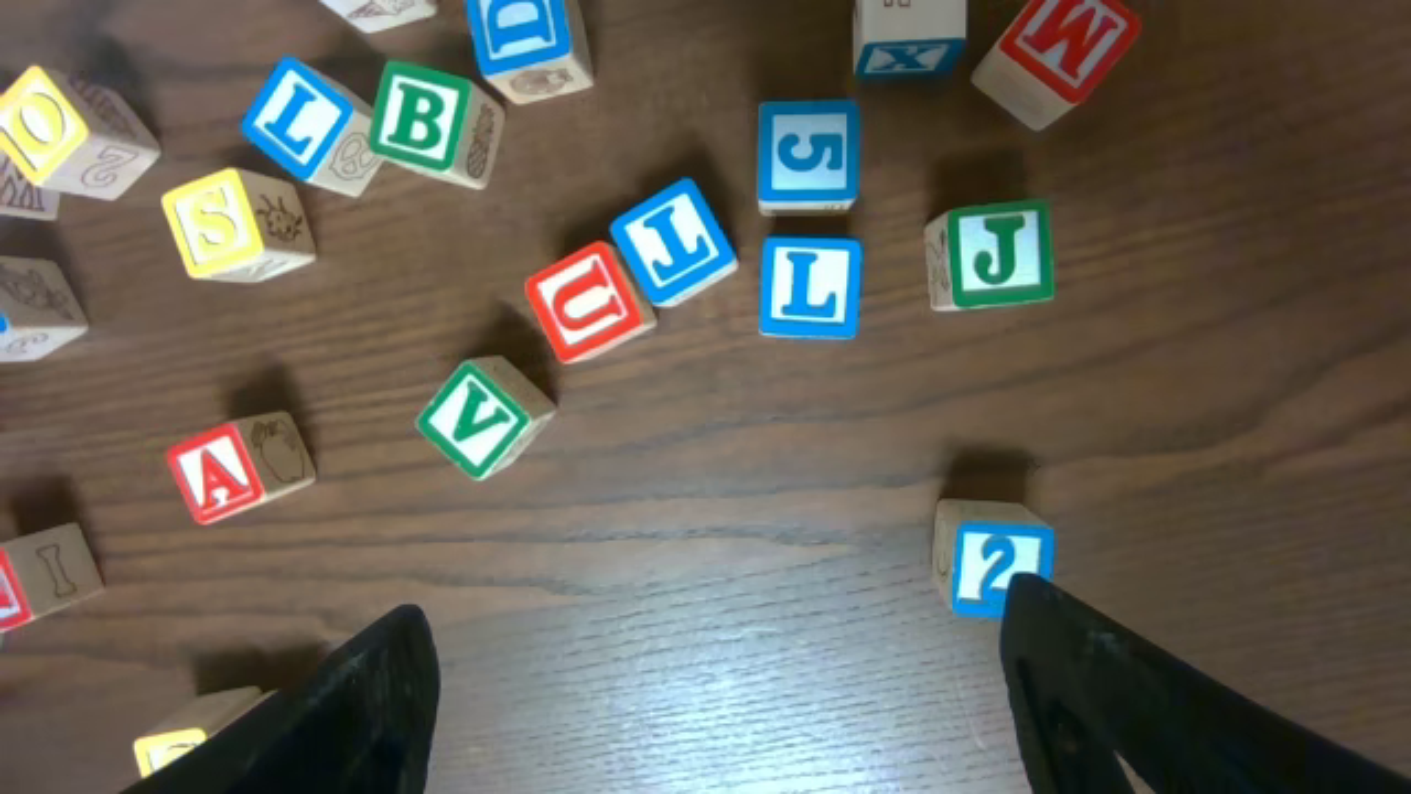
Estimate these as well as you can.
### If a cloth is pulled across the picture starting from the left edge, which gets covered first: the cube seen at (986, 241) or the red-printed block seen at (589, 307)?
the red-printed block

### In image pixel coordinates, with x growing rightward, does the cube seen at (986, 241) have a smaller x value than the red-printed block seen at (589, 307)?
no

